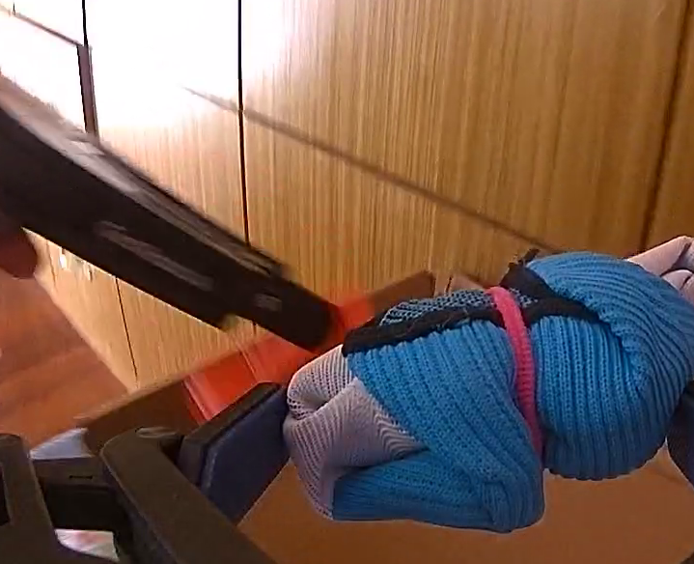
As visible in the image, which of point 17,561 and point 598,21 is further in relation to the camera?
point 598,21

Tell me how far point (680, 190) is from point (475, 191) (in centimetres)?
11.2

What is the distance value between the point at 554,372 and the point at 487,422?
0.042 feet

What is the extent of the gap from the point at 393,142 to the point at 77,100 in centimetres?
44.2

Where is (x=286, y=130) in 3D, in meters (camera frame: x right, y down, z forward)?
(-0.041, -0.097, 0.450)

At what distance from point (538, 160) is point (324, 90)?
148 mm

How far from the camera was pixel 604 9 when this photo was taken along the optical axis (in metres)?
0.264

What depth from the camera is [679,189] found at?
27.3cm

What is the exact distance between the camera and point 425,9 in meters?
0.335

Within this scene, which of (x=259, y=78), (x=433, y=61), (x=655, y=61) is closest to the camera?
(x=655, y=61)

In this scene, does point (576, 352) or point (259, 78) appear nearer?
point (576, 352)

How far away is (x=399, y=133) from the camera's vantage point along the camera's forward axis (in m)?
0.379

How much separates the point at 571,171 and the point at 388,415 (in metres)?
0.234

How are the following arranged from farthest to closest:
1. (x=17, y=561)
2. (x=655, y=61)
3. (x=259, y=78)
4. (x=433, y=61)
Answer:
1. (x=259, y=78)
2. (x=433, y=61)
3. (x=655, y=61)
4. (x=17, y=561)

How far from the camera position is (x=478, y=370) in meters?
0.105

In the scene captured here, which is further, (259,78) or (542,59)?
(259,78)

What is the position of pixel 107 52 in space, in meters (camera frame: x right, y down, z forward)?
(-0.233, -0.208, 0.616)

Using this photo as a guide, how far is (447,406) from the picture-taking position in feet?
0.344

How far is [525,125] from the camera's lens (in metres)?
0.318

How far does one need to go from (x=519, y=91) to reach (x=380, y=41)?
90 millimetres

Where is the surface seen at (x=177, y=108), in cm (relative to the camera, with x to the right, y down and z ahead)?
(-14.0, -13.5, 54.6)

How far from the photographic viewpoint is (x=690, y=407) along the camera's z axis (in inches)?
4.03

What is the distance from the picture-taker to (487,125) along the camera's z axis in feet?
1.100
